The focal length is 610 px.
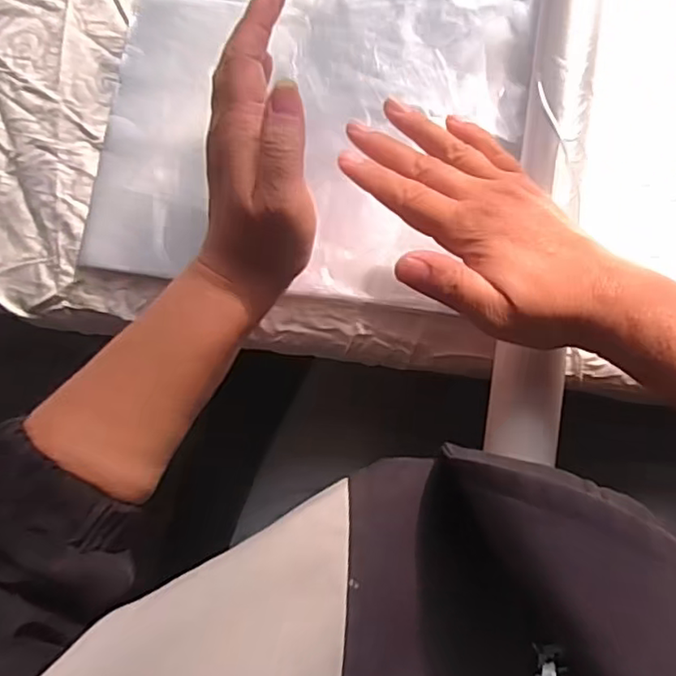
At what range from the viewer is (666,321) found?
0.802 ft

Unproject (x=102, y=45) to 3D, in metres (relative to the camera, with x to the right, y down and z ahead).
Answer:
(-0.147, -0.193, 0.411)

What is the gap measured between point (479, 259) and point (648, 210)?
0.150 metres

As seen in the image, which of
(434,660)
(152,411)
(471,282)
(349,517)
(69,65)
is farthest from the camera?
(69,65)

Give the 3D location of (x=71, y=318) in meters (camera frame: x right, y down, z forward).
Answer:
(-0.161, -0.016, 0.420)

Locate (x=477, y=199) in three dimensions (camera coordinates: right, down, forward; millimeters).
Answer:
(67, -66, 271)

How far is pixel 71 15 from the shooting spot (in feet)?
1.357

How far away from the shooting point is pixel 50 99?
16.20 inches

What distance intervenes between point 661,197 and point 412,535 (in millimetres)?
259

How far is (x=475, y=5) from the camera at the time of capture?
0.363 metres

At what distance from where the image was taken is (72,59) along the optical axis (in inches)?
16.19

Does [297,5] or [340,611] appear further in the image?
[297,5]

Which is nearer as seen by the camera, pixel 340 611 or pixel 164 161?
pixel 340 611

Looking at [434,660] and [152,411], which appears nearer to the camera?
[434,660]

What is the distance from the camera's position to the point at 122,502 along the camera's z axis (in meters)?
0.305

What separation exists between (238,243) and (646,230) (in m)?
0.236

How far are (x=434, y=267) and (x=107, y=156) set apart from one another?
9.93 inches

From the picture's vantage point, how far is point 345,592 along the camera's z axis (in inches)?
7.82

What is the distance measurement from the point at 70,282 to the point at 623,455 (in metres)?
0.397

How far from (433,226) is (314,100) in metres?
0.155

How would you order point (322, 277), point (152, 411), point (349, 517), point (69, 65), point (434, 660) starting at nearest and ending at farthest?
1. point (434, 660)
2. point (349, 517)
3. point (152, 411)
4. point (322, 277)
5. point (69, 65)

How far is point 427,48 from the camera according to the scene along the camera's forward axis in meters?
0.369

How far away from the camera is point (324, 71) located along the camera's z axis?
0.380m
